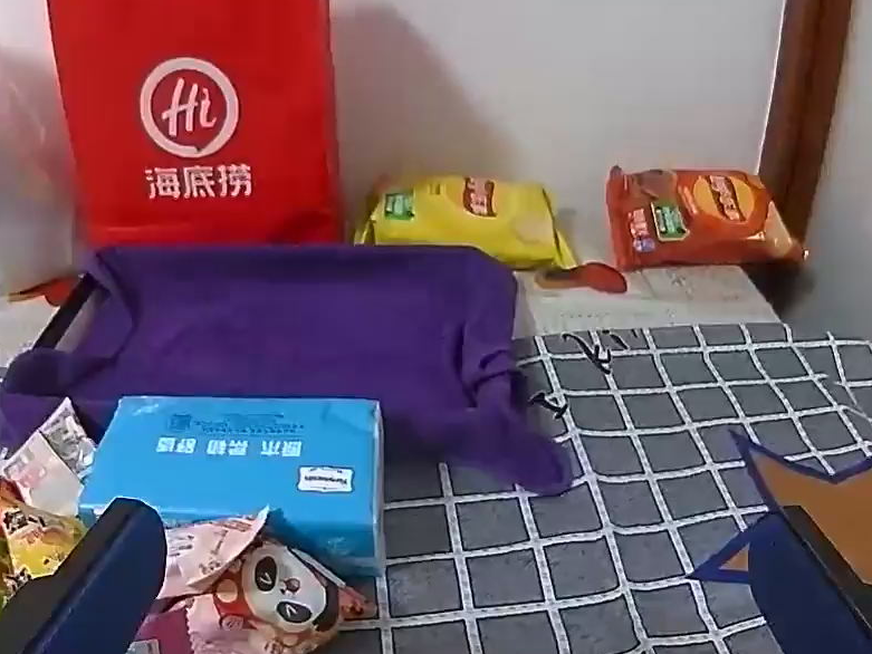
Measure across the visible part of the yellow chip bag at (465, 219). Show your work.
True span: about 16.9 cm
Edge pixels: (370, 208), (559, 230)
Apparent span = sqrt((559 - 370)^2 + (230 - 208)^2) = 190 px
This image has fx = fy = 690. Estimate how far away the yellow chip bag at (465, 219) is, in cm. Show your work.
Distance from the camera = focal length * true span / apparent span = 690 * 16.9 / 190 = 61.4 cm
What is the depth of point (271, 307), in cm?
53.4
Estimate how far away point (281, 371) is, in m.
0.470
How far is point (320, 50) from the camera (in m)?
0.481
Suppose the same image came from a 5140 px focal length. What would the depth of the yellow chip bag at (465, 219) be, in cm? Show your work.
Distance from the camera = focal length * true span / apparent span = 5140 * 16.9 / 190 = 457.2 cm
